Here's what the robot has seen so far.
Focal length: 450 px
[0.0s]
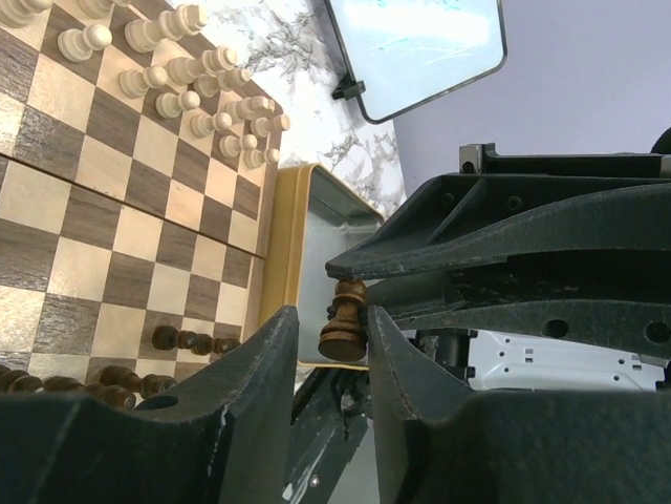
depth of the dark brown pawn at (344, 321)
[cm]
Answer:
14.8 cm.
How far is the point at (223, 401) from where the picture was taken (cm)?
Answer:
7.2 cm.
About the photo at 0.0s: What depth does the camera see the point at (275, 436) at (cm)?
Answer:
10.0 cm.
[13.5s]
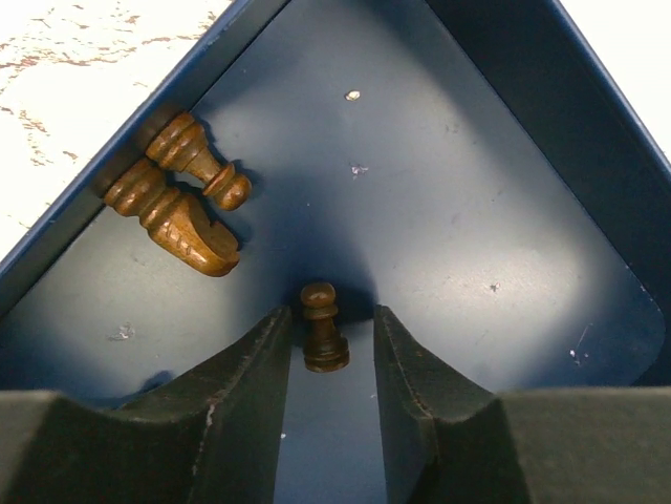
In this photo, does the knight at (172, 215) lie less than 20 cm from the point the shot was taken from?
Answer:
Yes.
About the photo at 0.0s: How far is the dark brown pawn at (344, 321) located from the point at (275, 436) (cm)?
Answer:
5.4 cm.
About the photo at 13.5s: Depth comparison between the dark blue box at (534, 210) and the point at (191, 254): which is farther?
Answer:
The dark blue box at (534, 210).
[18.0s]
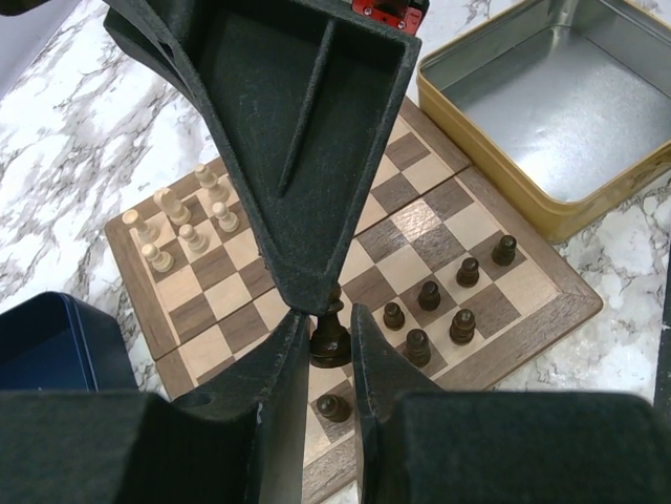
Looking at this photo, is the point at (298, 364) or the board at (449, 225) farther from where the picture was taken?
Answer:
The board at (449, 225).
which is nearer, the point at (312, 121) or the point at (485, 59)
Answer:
The point at (312, 121).
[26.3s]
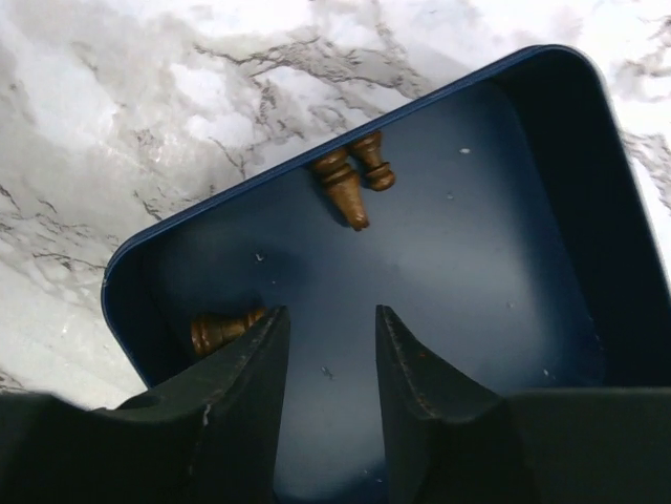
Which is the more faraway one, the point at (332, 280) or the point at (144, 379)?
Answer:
The point at (332, 280).
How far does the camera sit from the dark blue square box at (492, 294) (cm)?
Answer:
22.1 cm.
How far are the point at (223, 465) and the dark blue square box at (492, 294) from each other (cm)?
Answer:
18.1 cm.
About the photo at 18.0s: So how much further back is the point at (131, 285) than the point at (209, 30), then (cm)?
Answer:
24.3 cm.
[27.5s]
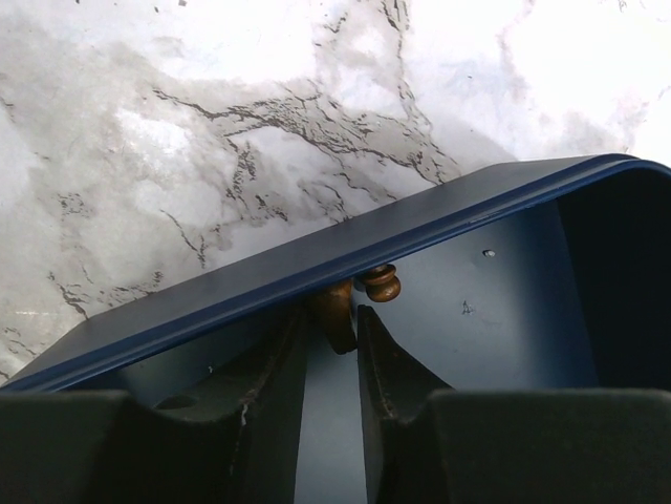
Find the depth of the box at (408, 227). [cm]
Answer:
10.5 cm.
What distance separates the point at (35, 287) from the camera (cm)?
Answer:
13.9 cm.
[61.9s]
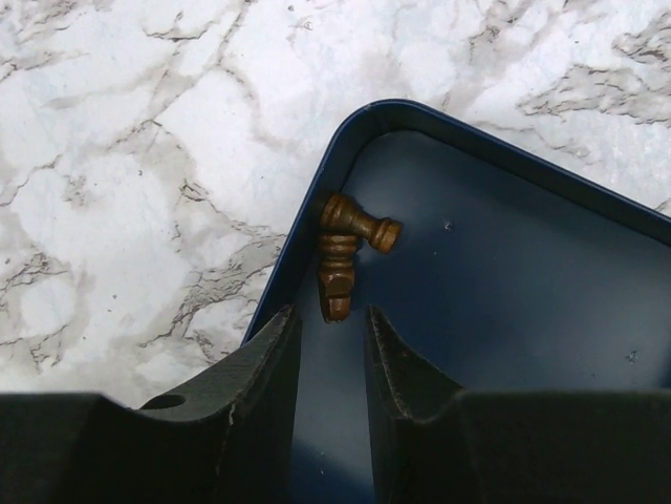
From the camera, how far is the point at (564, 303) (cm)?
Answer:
18.3 cm.
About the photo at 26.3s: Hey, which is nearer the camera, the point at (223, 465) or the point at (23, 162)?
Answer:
The point at (223, 465).
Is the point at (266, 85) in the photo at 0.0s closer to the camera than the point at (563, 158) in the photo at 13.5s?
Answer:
No.
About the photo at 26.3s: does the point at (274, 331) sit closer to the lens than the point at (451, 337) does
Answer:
Yes.
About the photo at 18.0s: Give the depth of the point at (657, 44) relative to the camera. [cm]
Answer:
36.0 cm.
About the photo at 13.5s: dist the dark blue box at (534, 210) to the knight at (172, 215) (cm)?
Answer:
11.2 cm.
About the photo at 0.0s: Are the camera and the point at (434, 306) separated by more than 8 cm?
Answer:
Yes.
